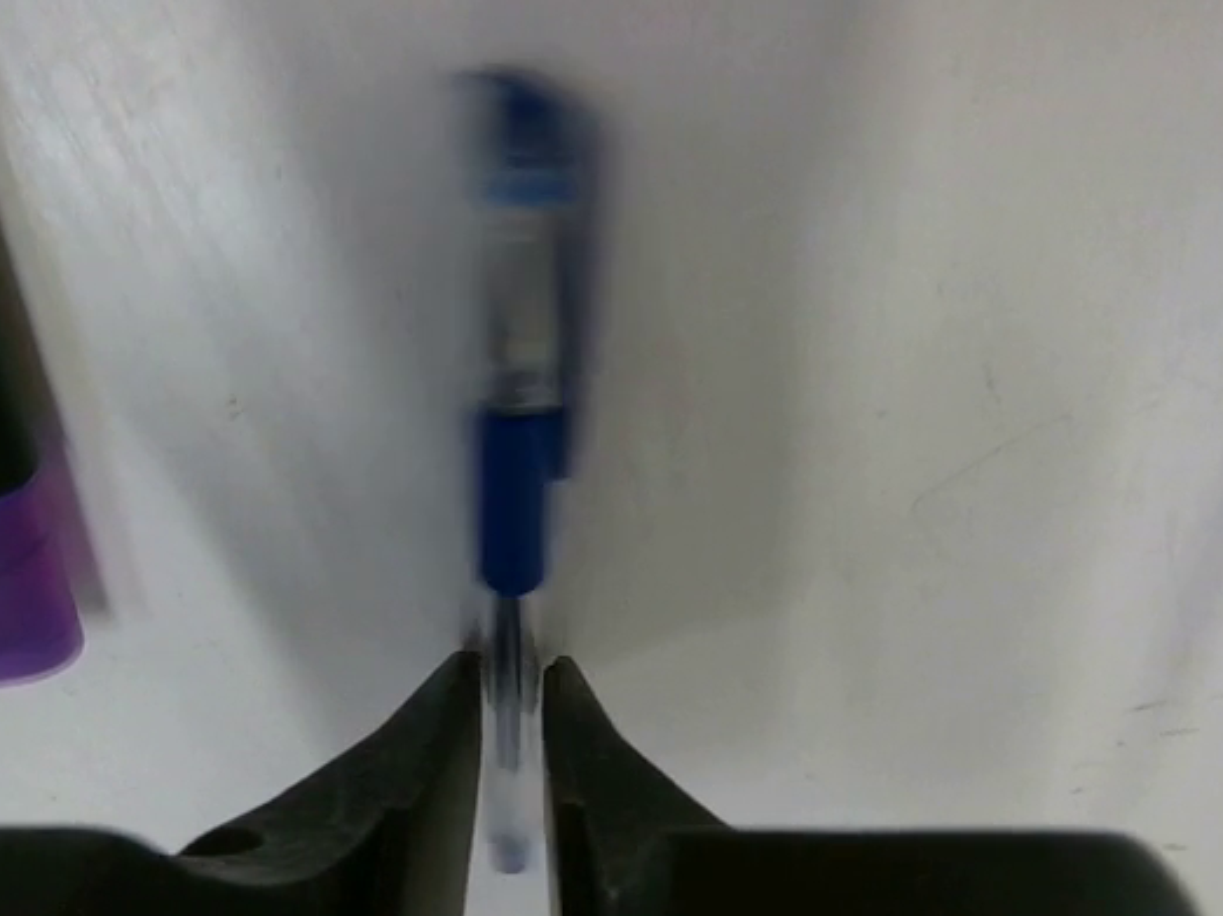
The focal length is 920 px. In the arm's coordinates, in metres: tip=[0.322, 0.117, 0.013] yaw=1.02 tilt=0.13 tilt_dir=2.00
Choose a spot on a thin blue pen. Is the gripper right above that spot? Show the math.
Thin blue pen: at (525, 469)
Where the gripper would land: (508, 667)
Error right in the image ≈ 0.004 m
Error up in the image ≈ 0.043 m
Image right, in the arm's axes = (cos(yaw), sin(yaw)) = (cos(1.02), sin(1.02)) = (0.523, 0.852)
Image up, in the arm's axes = (-sin(yaw), cos(yaw)) = (-0.852, 0.523)
Move = error right × image right + error up × image up = 0.004 × (0.523, 0.852) + 0.043 × (-0.852, 0.523) = (-0.035, 0.026) m
Goal = tip + move = (0.322, 0.117) + (-0.035, 0.026) = (0.287, 0.143) m
Length of the move = √((-0.035)² + 0.026²) = 0.044 m
Lined up (within 0.02 m)? 0.044 ≥ 0.02, so no
